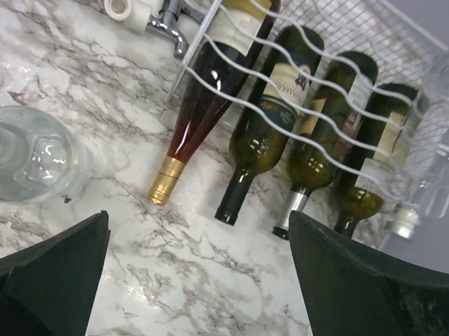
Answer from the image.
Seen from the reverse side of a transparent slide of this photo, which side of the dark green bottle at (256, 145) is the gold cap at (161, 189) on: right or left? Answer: Right.
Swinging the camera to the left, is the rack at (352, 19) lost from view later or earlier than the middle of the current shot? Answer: Earlier.
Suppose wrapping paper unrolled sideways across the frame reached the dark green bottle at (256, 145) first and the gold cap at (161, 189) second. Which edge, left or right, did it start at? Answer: Right.
